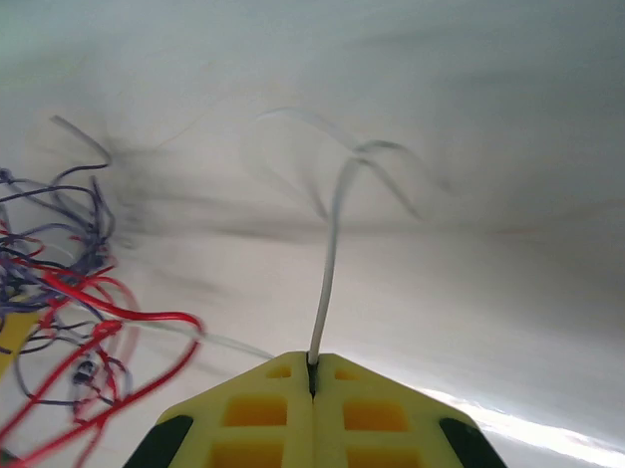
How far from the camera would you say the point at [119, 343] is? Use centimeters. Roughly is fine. approx. 24 cm
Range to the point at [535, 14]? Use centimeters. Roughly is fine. approx. 12 cm
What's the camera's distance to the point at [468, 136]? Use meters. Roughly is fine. approx. 0.13 m
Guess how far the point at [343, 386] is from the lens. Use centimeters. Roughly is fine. approx. 7 cm
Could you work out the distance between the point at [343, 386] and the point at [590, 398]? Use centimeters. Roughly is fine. approx. 9 cm
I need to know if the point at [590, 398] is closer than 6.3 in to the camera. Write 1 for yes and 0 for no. 1
